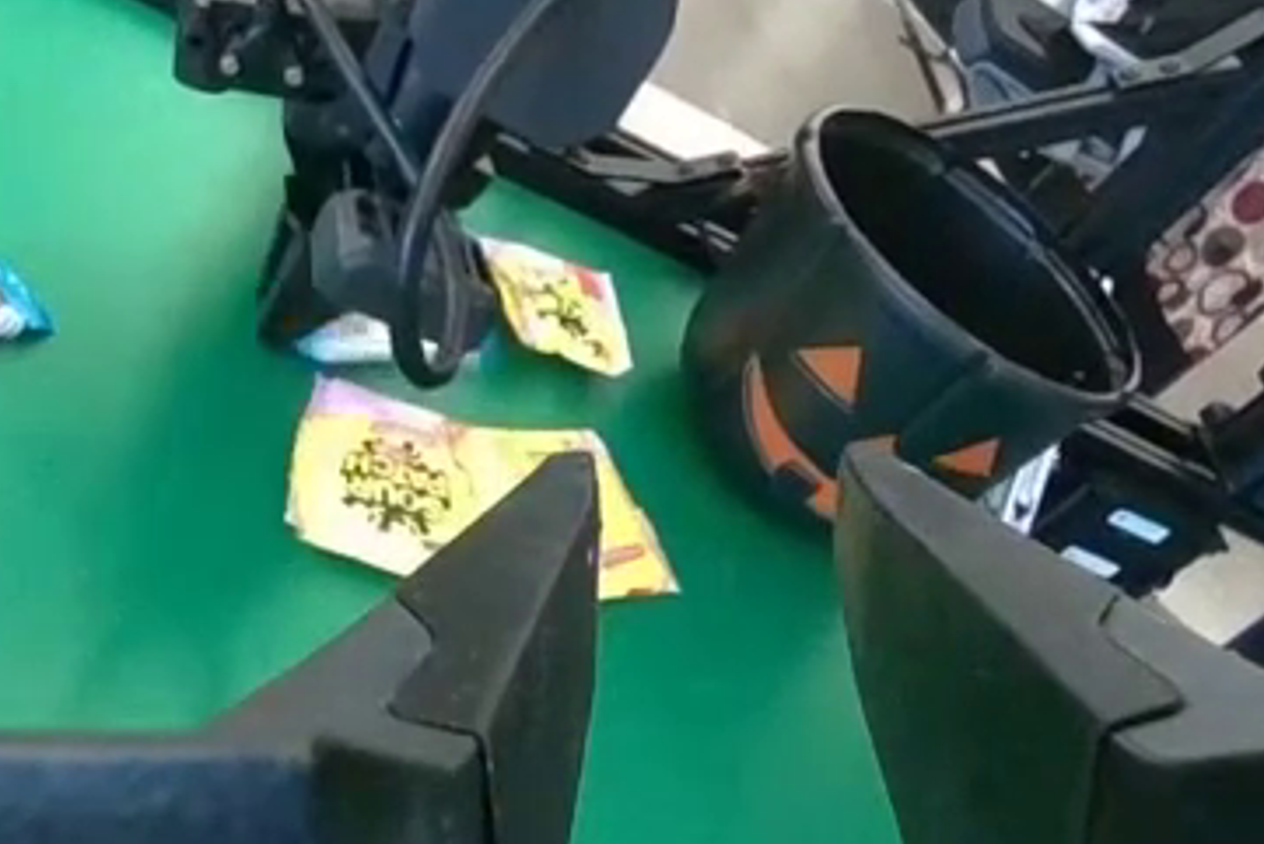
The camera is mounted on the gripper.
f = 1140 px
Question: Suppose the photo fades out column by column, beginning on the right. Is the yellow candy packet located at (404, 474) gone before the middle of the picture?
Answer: no

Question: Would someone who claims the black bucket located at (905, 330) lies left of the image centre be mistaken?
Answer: yes

